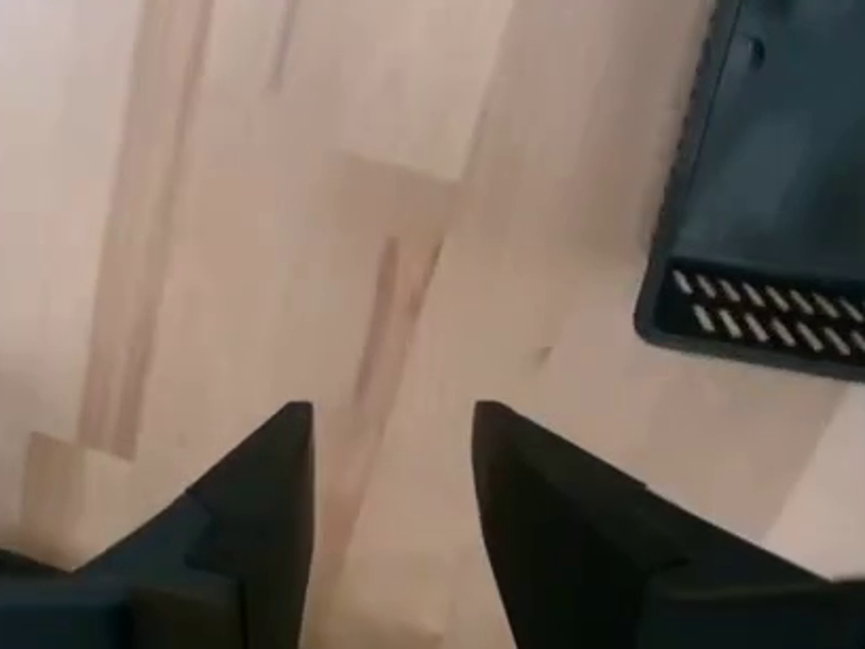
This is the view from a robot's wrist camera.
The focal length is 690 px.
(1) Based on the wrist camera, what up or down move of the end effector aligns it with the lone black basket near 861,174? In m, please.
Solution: up by 0.026 metres
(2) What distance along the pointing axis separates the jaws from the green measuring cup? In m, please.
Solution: no green measuring cup in view
